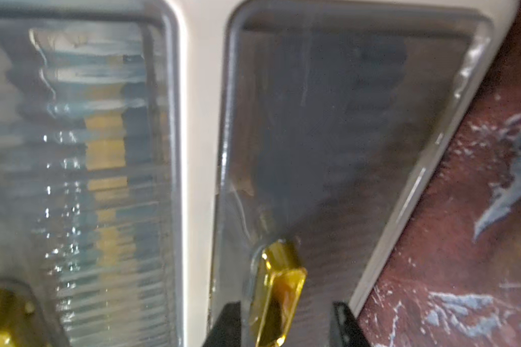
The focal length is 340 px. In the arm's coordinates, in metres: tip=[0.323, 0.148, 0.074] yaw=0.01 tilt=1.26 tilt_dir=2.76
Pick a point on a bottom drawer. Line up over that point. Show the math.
Bottom drawer: at (357, 141)
Spot straight below the gripper: (463, 280)
Gap right in the image ≈ 0.002 m
Gap up in the image ≈ 0.046 m
Image right, in the arm's axes = (cos(yaw), sin(yaw)) = (cos(0.01), sin(0.01)) = (1.000, 0.010)
Image up, in the arm's axes = (-sin(yaw), cos(yaw)) = (-0.010, 1.000)
Move = gap right * image right + gap up * image up = 0.002 * (1.000, 0.010) + 0.046 * (-0.010, 1.000) = (0.002, 0.046) m
Target = tip + move = (0.323, 0.148) + (0.002, 0.046) = (0.325, 0.194) m
Length of the move = sqrt(0.002^2 + 0.046^2) = 0.046 m
Lined up already (within 0.02 m)? 0.046 >= 0.02, so no
